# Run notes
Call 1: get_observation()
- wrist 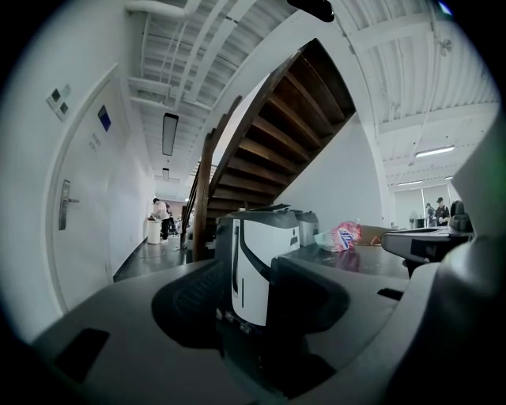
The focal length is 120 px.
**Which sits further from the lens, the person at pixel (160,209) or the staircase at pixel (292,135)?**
The person.

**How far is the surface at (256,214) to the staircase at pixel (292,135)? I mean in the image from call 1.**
4.2 feet.

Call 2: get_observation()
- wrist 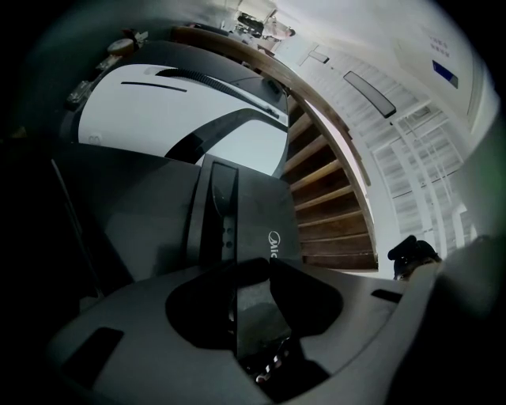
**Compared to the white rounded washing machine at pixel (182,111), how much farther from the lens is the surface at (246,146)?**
0.4 feet.

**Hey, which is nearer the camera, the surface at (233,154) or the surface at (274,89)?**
The surface at (233,154).

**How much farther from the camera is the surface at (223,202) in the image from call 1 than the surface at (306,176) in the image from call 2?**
2.4 feet.

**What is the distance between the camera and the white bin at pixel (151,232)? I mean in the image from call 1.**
11.9 feet.

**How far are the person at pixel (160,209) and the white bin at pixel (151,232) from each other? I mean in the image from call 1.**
3.3 feet.

